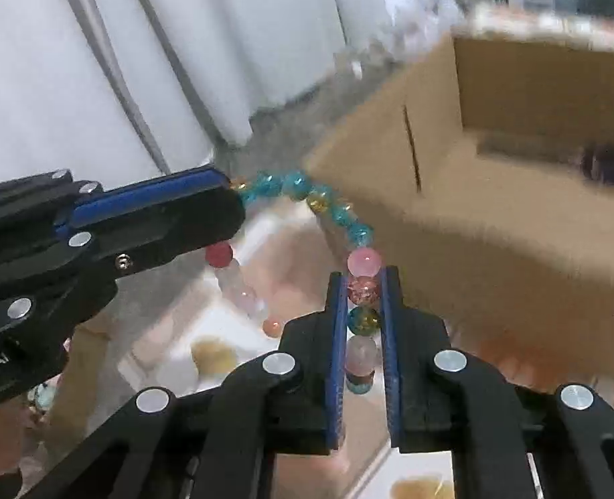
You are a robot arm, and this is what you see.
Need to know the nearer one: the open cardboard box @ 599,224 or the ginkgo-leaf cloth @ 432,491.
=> The ginkgo-leaf cloth.
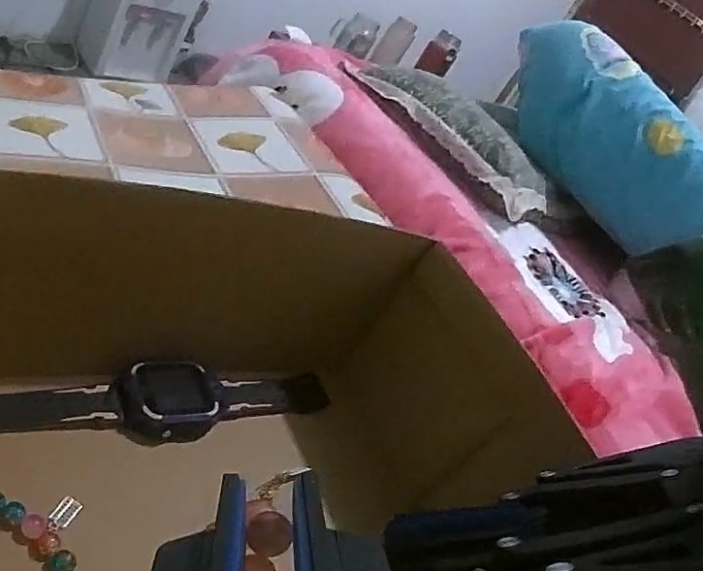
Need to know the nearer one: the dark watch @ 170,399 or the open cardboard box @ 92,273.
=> The open cardboard box.
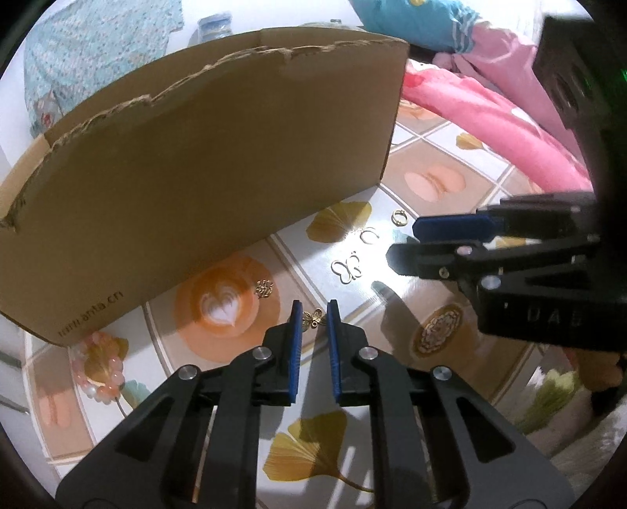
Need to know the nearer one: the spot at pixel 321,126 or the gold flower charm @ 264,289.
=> The spot at pixel 321,126.
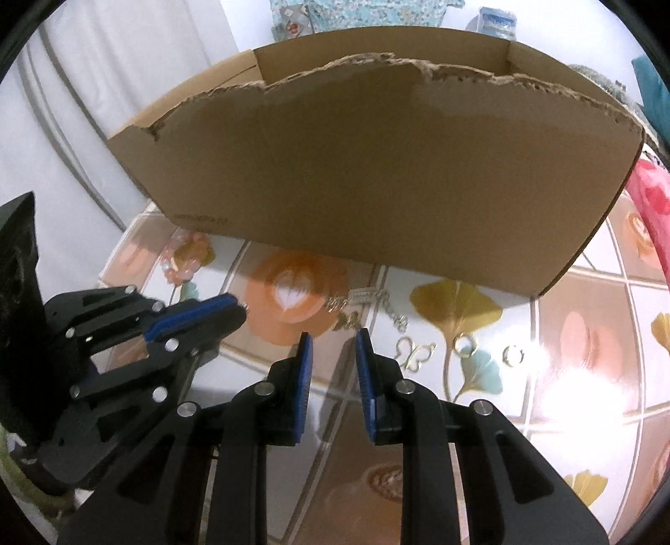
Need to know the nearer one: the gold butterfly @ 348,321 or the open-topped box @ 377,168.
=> The open-topped box.
